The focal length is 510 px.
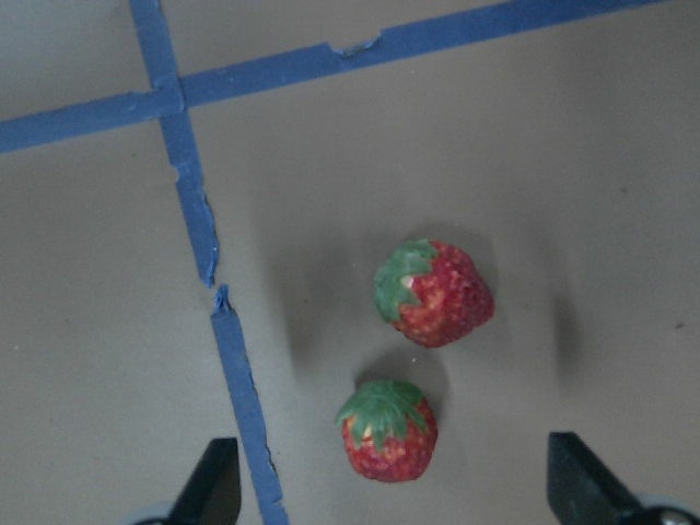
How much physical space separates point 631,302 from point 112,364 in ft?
0.59

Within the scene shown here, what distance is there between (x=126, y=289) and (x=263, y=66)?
0.289ft

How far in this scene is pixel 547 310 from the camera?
0.566ft

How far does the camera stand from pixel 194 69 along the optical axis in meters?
0.16

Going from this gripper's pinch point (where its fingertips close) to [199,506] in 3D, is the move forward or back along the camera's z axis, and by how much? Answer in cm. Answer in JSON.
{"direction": "back", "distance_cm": 5.0}

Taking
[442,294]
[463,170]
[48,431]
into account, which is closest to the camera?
[442,294]

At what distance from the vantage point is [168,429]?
0.18 m

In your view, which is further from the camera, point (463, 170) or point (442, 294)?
point (463, 170)

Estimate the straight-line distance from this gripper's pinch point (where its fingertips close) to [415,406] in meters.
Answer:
0.01

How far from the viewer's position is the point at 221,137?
0.17 metres

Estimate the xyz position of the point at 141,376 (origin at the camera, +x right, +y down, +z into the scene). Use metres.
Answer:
(-0.075, 0.040, 0.181)

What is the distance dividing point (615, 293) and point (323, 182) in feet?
0.34

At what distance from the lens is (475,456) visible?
184mm

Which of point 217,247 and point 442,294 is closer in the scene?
point 442,294

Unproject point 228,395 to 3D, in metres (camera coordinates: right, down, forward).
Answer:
(-0.044, 0.047, 0.181)

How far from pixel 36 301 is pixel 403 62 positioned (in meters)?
0.15

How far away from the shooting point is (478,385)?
0.18 meters

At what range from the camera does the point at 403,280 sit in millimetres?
148

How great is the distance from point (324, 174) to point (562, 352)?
10.2 centimetres

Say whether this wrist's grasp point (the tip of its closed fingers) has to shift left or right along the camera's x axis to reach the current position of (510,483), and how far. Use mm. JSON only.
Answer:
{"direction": "right", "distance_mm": 46}

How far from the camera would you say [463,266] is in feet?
0.49

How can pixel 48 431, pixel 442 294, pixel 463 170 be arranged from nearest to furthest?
pixel 442 294
pixel 463 170
pixel 48 431

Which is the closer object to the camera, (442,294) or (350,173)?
(442,294)

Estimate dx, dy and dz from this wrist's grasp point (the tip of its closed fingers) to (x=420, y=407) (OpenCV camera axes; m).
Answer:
(0.010, -0.012, 0.003)

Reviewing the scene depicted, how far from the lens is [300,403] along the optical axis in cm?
18.2

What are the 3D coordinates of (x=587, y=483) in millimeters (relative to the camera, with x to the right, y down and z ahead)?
(56, 52, 120)

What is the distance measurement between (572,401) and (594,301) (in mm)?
37
